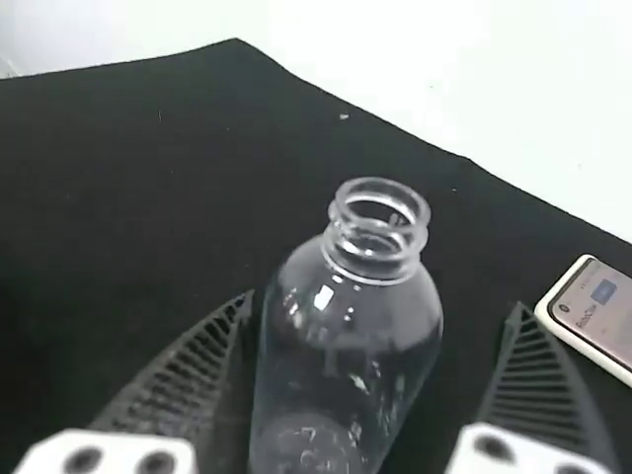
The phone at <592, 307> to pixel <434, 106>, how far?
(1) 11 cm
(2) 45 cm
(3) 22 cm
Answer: 3
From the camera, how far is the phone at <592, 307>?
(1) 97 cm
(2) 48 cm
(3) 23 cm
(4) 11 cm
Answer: 3
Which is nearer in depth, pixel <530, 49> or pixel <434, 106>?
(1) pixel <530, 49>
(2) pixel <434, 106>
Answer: 1
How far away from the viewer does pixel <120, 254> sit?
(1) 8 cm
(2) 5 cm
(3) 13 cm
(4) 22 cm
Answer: 4
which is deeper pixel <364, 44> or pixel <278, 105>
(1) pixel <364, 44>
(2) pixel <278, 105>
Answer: 1
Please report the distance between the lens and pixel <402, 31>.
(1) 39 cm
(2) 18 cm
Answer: 1
